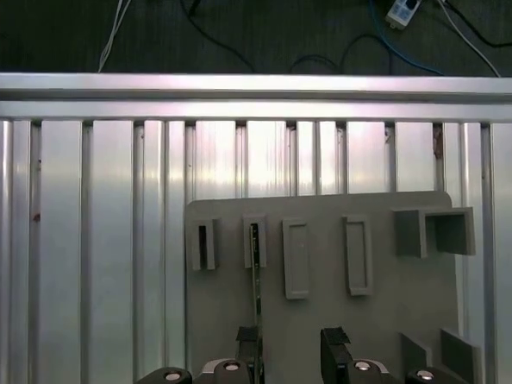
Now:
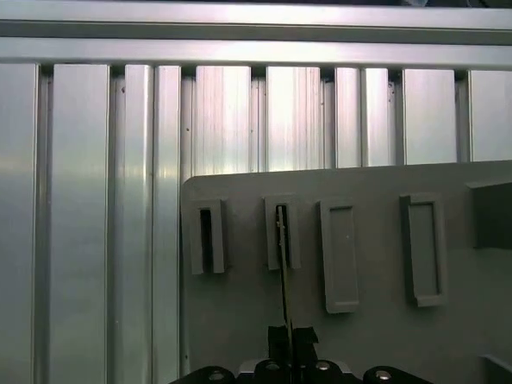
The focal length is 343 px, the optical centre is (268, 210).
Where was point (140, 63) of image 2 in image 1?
[155, 119]
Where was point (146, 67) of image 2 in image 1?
[160, 122]
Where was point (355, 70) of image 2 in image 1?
[312, 123]
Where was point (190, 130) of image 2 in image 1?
[192, 166]
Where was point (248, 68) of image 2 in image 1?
[233, 122]
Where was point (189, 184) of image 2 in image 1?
[190, 206]
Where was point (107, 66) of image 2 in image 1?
[131, 121]
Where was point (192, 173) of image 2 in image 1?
[193, 198]
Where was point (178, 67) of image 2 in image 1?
[183, 122]
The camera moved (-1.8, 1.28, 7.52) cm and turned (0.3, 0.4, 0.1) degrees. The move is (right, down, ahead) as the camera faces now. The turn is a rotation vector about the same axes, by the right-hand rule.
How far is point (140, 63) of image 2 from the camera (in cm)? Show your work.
In image 1: (155, 119)
Lens distortion: small
With the camera's turn undone = (155, 119) rotated by (-0.3, -0.4, -0.1) degrees = (152, 121)
Shift in y = 121 - 63 = 58 px
Pixels from centre = 121 - 210 = -89 px
Depth = (focal length * move down - pixels from centre * move ahead) / shift = (343 * 1.28 - (-89) * 7.52) / 58 = (439.04 - (-669.28)) / 58 = 1108.32 / 58 = 19.1 cm
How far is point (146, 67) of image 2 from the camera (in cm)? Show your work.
In image 1: (160, 122)
Lens distortion: small
With the camera's turn undone = (160, 122) rotated by (-0.3, -0.4, -0.1) degrees = (157, 124)
Shift in y = 124 - 67 = 57 px
Pixels from centre = 124 - 210 = -86 px
Depth = (focal length * move down - pixels from centre * move ahead) / shift = (343 * 1.28 - (-86) * 7.52) / 57 = (439.04 - (-646.72)) / 57 = 1085.76 / 57 = 19.0 cm
